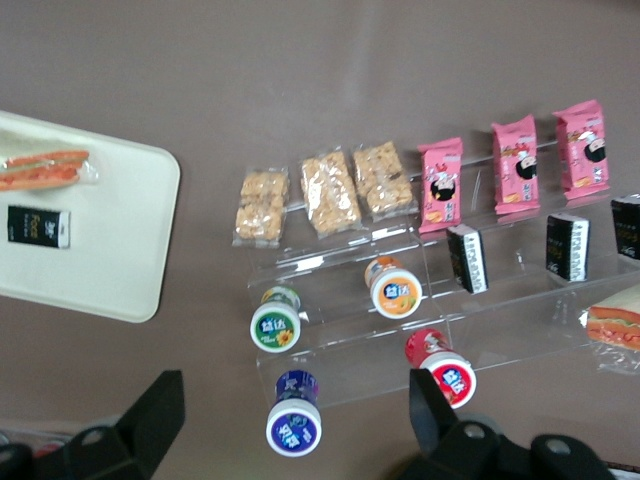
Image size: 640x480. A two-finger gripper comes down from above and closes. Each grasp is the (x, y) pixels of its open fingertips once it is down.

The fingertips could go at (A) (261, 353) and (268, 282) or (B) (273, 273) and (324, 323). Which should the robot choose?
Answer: A

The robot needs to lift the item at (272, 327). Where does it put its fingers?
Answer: [[246, 311], [308, 327]]

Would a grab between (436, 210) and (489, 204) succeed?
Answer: No

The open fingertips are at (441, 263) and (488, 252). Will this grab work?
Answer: Yes

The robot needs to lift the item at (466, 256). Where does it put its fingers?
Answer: [[440, 263], [489, 252]]

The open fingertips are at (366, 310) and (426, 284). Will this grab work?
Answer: Yes

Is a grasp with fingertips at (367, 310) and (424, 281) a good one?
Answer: Yes

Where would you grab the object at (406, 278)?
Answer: [[365, 305], [419, 268]]

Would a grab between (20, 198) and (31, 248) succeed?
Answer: Yes

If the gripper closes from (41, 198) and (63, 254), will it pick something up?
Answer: No

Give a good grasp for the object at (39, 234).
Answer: [[18, 199], [57, 251]]

